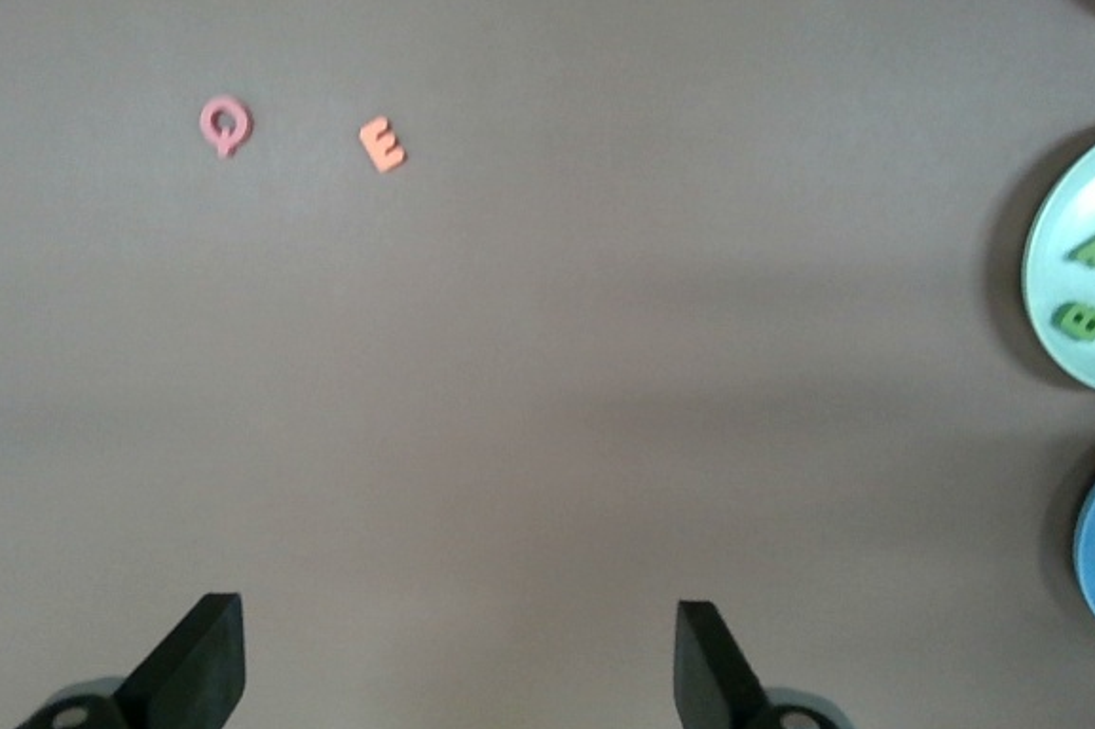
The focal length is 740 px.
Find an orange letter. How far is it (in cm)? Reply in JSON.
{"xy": [384, 143], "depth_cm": 51.1}
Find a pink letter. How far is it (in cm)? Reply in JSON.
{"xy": [224, 126], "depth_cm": 51.2}
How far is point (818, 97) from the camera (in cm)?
51.0
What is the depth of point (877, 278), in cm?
53.4
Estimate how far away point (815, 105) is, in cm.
51.0
